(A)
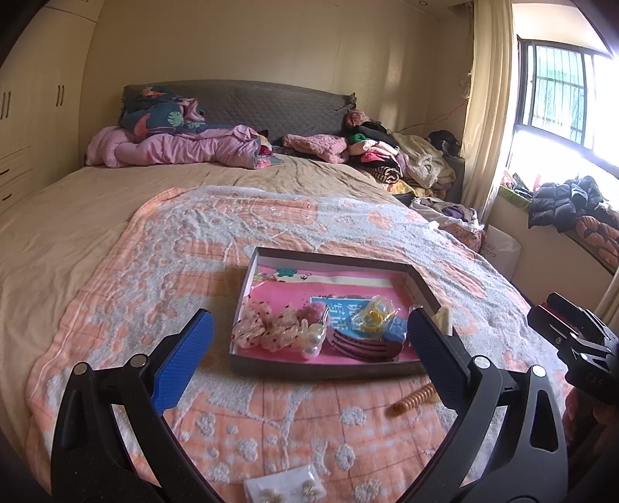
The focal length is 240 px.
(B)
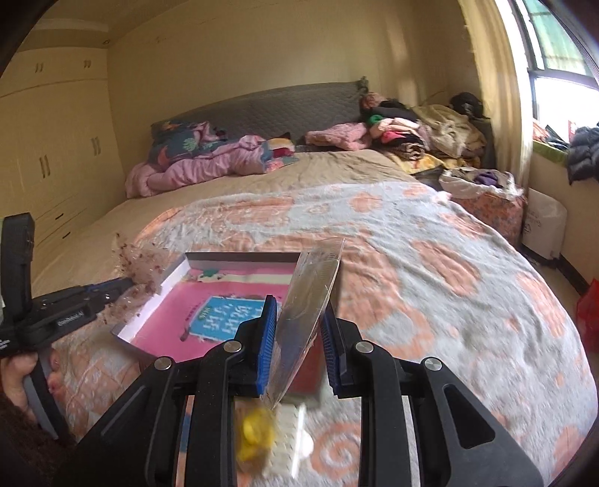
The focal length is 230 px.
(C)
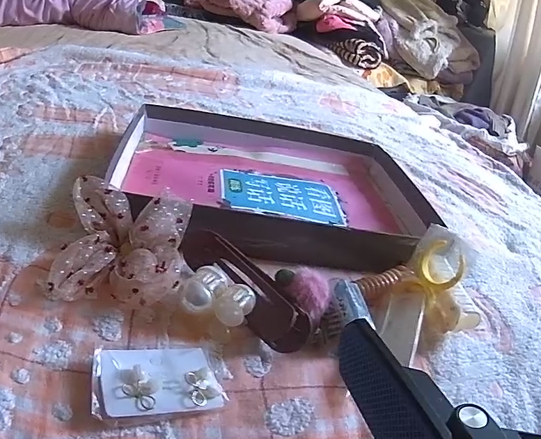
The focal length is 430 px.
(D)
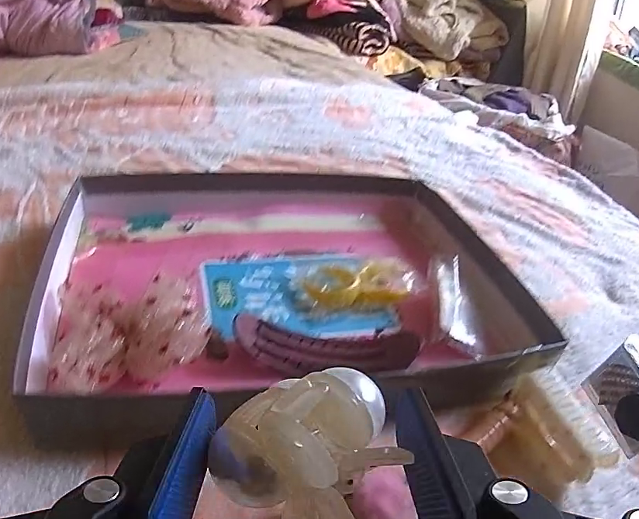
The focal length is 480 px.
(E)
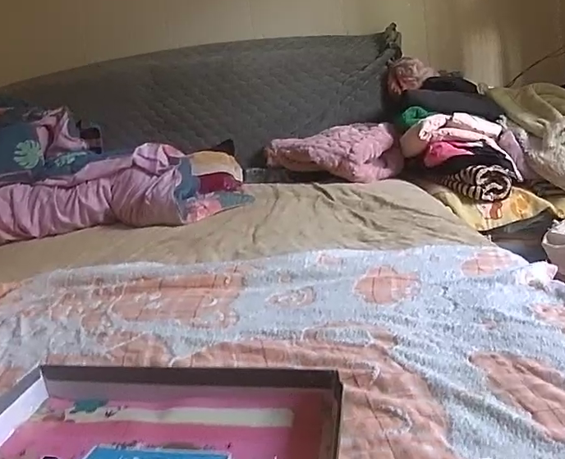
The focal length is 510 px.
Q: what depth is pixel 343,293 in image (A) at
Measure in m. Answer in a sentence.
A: The image puts pixel 343,293 in image (A) at a depth of 0.39 metres.
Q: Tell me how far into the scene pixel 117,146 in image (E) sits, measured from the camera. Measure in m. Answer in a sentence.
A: The distance from the camera to pixel 117,146 in image (E) is 2.08 metres.
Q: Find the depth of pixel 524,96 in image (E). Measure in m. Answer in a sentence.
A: The scene depth at pixel 524,96 in image (E) is 1.76 metres.
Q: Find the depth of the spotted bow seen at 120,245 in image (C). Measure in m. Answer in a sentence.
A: The spotted bow seen at 120,245 in image (C) sits 0.27 metres from the camera.
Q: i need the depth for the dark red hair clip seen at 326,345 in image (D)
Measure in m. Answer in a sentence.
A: Relative to the camera, the dark red hair clip seen at 326,345 in image (D) sits at a depth of 0.27 metres.
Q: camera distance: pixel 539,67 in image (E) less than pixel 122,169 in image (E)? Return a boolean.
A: false
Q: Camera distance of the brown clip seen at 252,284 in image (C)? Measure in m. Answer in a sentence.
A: The image puts the brown clip seen at 252,284 in image (C) at a depth of 0.27 metres.
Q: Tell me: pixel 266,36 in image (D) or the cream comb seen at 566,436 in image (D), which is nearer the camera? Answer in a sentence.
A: Of the two, pixel 266,36 in image (D) and the cream comb seen at 566,436 in image (D), the one nearest the camera is the cream comb seen at 566,436 in image (D).
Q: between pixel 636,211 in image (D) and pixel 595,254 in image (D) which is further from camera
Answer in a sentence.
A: Of pixel 636,211 in image (D) and pixel 595,254 in image (D), the one farther from the camera is pixel 636,211 in image (D).
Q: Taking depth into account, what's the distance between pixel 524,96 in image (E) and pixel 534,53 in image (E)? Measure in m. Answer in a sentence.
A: The distance from pixel 524,96 in image (E) to pixel 534,53 in image (E) is 0.69 metres.
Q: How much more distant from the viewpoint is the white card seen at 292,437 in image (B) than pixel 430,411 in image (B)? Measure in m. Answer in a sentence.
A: Depth-wise, the white card seen at 292,437 in image (B) exceeds pixel 430,411 in image (B) by 0.09 metres.
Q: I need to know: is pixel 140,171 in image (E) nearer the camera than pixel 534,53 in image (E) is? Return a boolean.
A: true
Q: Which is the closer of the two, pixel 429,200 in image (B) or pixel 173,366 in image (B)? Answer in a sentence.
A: Of the two, pixel 429,200 in image (B) and pixel 173,366 in image (B), the one nearest the camera is pixel 173,366 in image (B).
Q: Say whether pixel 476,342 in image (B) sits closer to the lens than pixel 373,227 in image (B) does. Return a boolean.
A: true
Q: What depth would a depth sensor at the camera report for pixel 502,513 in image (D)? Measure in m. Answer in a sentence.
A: By my estimate, pixel 502,513 in image (D) is 0.07 metres from the camera.
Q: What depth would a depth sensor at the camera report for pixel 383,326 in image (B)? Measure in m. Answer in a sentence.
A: Pixel 383,326 in image (B) lies at roughly 0.25 metres from the camera.
